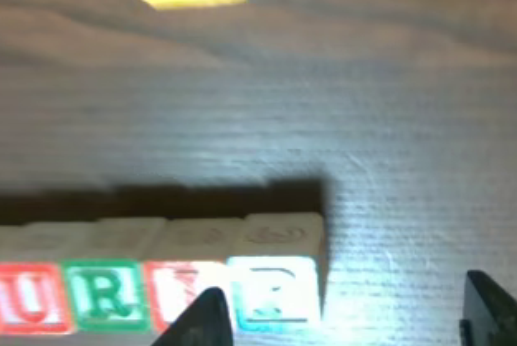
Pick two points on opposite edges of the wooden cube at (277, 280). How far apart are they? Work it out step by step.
Actual size ≈ 4.0 cm
Opposite edges: (277, 214), (277, 330)
Size in the image = 330 − 214 = 116 px
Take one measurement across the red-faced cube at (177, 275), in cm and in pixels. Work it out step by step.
Actual size ≈ 2.9 cm
Opposite edges: (146, 275), (228, 275)
Size in the image = 228 − 146 = 82 px
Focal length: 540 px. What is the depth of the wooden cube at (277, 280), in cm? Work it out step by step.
Depth = focal length × actual size ÷ size in the image = 540 × 4.0 ÷ 116 = 18.6 cm
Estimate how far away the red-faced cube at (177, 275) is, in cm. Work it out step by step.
Depth = focal length × actual size ÷ size in the image = 540 × 2.9 ÷ 82 = 19.1 cm
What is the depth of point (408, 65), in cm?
18.4
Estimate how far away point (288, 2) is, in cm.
18.1
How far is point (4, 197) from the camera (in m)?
0.213
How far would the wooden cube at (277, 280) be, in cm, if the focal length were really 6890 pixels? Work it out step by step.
Depth = focal length × actual size ÷ size in the image = 6890 × 4.0 ÷ 116 = 237.6 cm
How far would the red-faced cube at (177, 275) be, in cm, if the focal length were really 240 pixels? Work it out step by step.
Depth = focal length × actual size ÷ size in the image = 240 × 2.9 ÷ 82 = 8.5 cm
